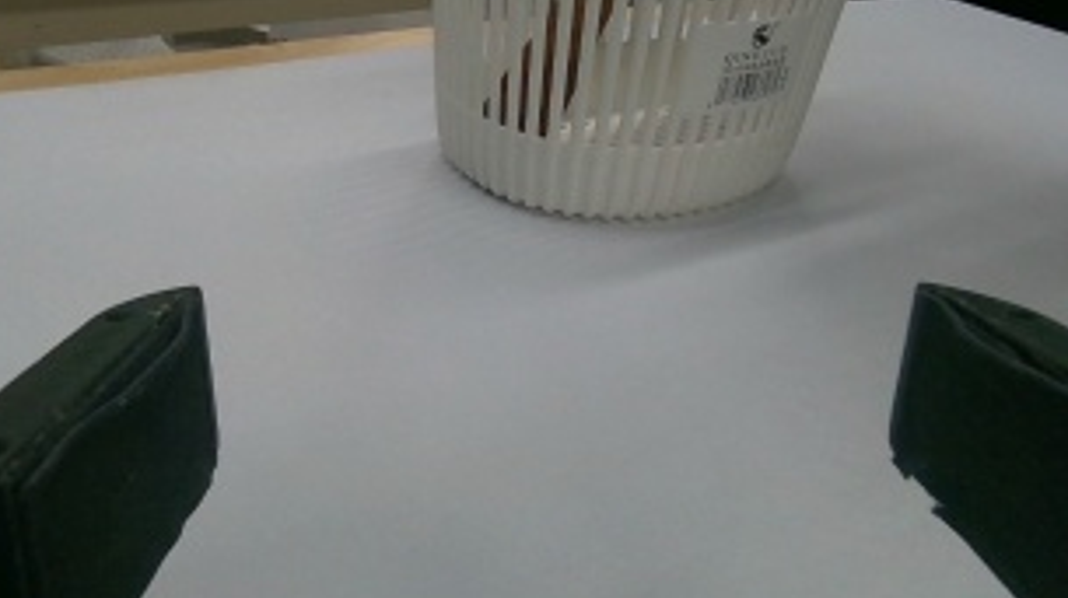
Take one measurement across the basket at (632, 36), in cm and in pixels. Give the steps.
Actual size ~ 13.8 cm
Edges: (435, 25), (822, 63)
Size in pixels = sqrt((822 - 435)**2 + (63 - 25)**2) = 389 px
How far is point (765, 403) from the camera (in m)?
0.201
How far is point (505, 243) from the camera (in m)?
0.263
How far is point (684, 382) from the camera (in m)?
0.207
